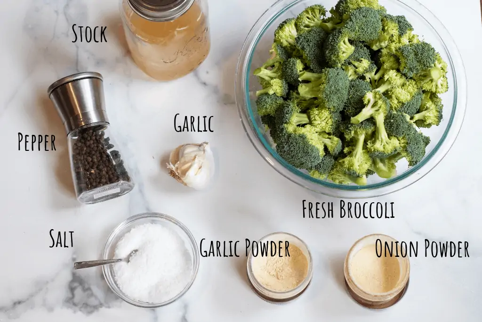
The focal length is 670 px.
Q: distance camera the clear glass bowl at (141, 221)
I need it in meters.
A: 0.707 meters
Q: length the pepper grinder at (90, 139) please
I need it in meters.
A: 0.130 meters
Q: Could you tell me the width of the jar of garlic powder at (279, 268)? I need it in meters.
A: 0.066 meters
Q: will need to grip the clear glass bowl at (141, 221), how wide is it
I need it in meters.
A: 0.100 meters
